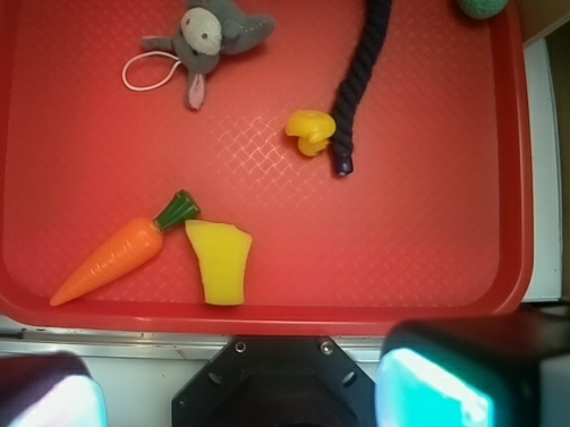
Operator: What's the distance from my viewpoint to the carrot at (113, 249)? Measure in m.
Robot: It's roughly 0.25 m from the lens.
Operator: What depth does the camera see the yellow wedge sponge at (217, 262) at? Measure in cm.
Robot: Roughly 25 cm.
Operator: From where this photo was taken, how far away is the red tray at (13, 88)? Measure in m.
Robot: Roughly 0.27 m from the viewpoint.
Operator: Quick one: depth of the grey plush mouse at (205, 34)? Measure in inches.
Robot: Looks like 10 in.
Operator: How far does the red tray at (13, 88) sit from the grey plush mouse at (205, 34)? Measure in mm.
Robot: Roughly 164 mm in a straight line.
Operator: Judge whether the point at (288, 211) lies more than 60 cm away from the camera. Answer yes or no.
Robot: no
